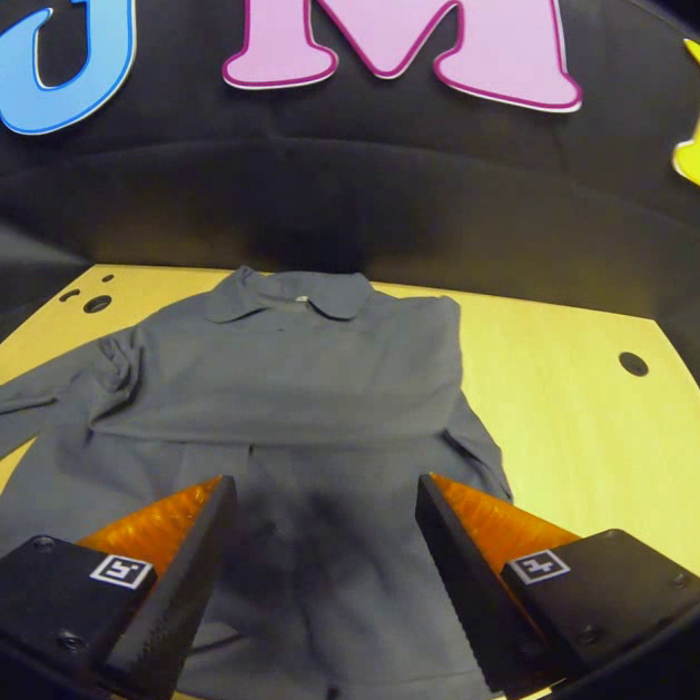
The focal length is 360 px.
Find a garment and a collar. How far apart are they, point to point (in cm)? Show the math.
Garment: pixel (278, 385), depth ≈ 37.3 cm
Collar: pixel (337, 293), depth ≈ 50.7 cm
Gap across the image ≈ 14.5 cm
Depth gap = 50.7 - 37.3 = 13.4 cm
Distance = √(gap across the image² + depth gap²) = √(14.5² + 13.4²) = 19.7 cm
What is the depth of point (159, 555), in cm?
7.8
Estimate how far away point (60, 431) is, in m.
0.293
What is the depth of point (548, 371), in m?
0.383
